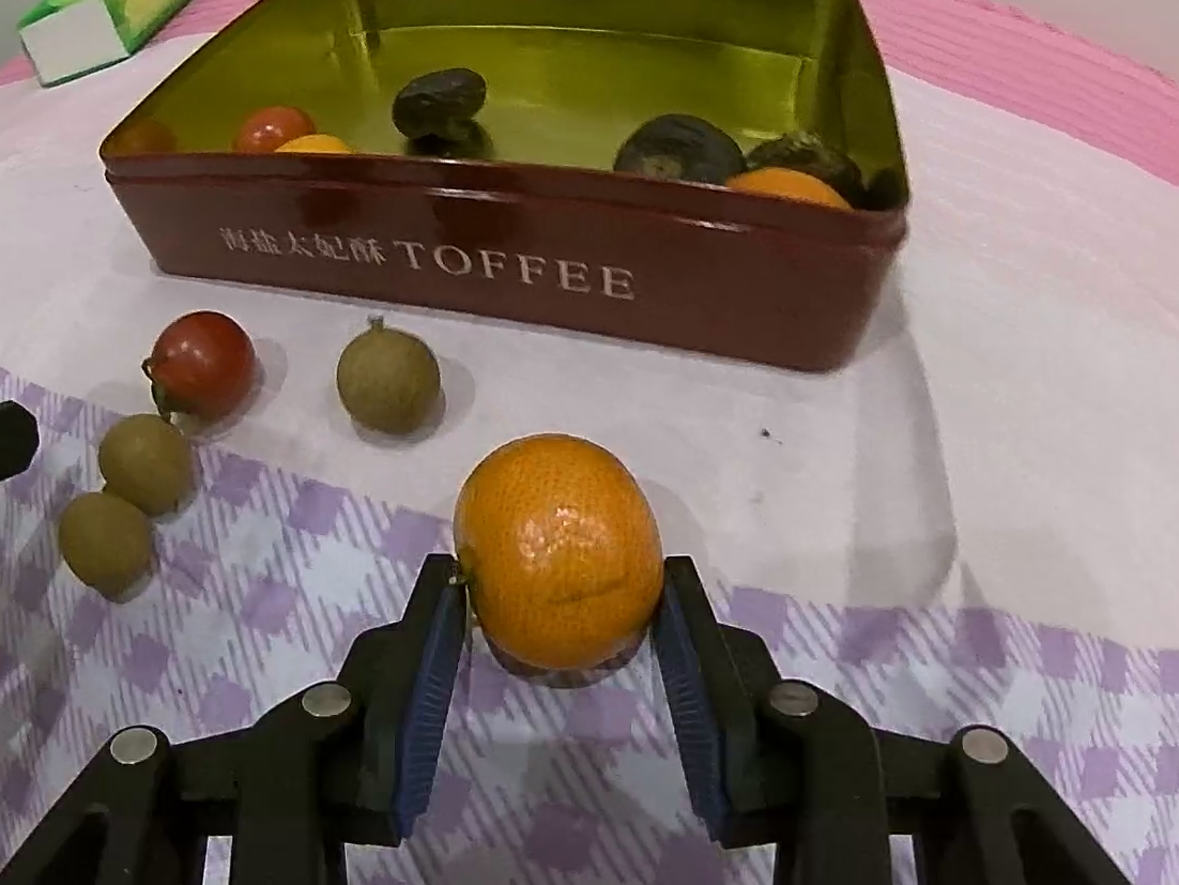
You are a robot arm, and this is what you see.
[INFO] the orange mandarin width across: 3.4 cm
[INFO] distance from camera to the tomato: 14.7 cm
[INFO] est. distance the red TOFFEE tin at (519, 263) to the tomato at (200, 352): 8.3 cm
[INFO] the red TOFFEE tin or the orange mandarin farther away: The red TOFFEE tin
